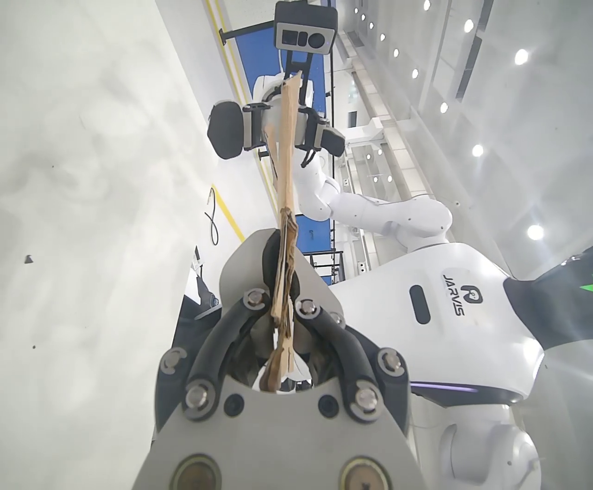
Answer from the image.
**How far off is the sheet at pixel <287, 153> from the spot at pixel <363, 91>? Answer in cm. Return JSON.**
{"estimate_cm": 744.3}

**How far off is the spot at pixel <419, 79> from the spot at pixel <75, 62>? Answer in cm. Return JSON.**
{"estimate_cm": 652.6}

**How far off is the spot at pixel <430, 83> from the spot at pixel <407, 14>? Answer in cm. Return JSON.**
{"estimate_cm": 178.4}

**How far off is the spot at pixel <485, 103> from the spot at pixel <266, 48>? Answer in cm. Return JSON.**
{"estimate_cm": 375.6}

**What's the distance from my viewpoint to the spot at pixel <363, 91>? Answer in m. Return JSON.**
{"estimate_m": 5.835}

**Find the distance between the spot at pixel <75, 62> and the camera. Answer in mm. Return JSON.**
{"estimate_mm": 241}

